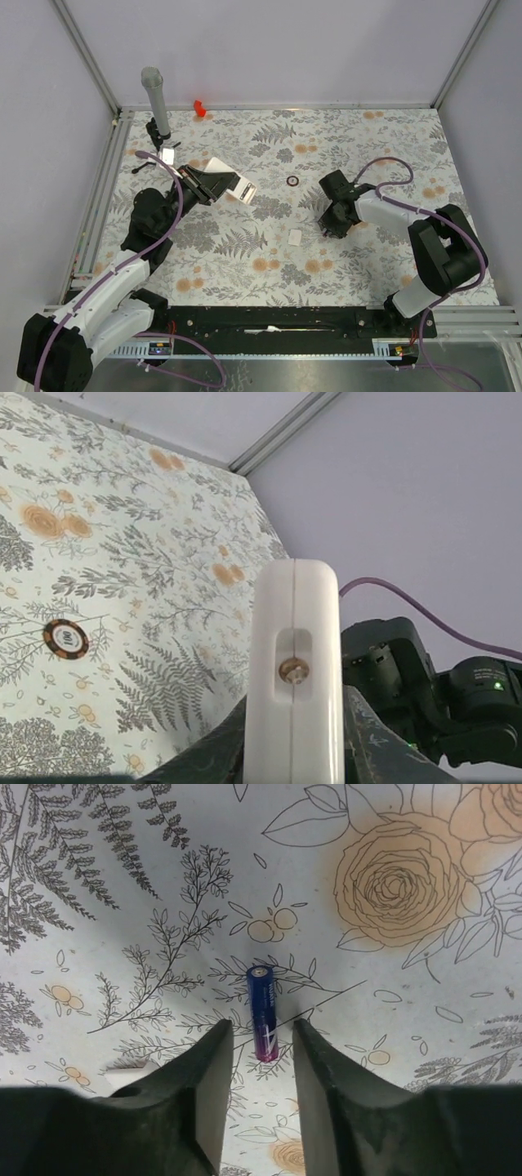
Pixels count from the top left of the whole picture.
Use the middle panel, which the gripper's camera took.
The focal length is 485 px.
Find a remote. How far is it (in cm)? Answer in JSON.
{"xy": [293, 697], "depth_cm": 8.8}
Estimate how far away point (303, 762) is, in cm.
8.5
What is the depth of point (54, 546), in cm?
46.6
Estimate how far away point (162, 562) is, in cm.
59.2
